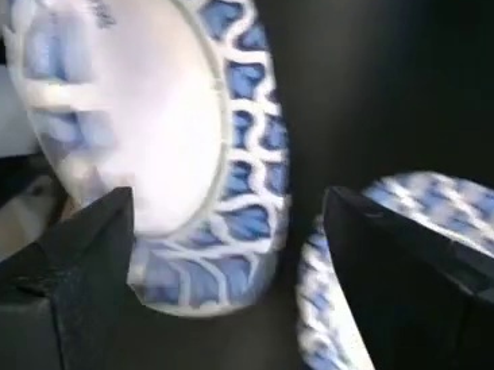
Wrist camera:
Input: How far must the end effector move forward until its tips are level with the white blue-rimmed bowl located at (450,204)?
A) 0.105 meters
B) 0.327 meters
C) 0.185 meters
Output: C) 0.185 meters
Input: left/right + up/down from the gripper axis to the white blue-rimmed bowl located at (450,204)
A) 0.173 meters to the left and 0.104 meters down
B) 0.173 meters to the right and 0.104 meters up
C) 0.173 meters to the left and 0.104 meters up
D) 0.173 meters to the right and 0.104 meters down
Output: D) 0.173 meters to the right and 0.104 meters down
